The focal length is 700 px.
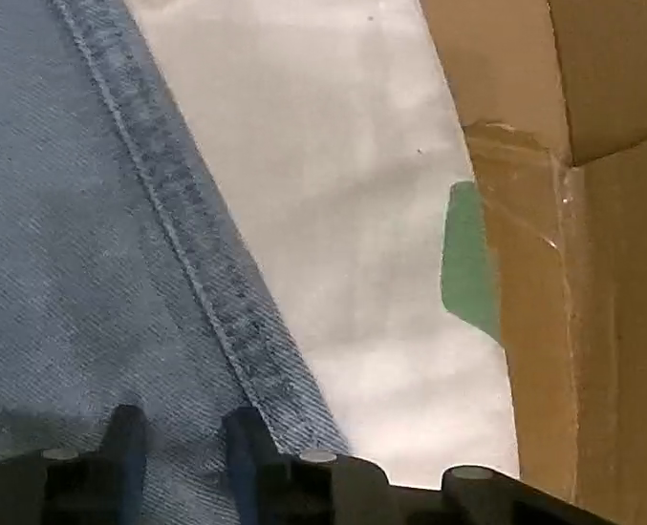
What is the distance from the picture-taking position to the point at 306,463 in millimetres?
99

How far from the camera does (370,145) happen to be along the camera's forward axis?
6.92 inches

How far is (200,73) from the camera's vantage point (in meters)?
0.16

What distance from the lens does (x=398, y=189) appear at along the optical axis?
0.18 metres

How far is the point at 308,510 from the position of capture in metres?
0.09

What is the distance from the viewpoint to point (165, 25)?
157 millimetres

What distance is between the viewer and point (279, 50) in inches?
6.53

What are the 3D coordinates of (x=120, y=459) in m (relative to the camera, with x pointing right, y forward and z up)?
(-0.029, 0.098, -0.029)

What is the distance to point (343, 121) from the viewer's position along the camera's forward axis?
17.2cm

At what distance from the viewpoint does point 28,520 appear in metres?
0.07
